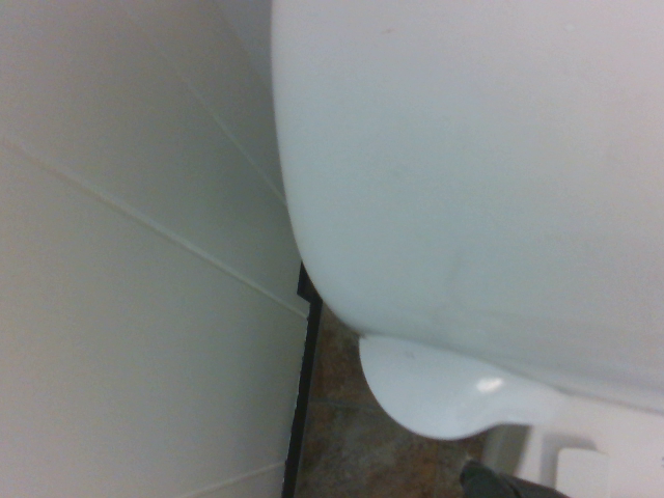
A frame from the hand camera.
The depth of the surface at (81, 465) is 0.346 m.
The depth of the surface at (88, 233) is 0.335 m.
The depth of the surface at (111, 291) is 0.360 m.
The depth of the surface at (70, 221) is 0.320 m.
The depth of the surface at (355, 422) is 0.837 m.
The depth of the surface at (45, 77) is 0.294 m.
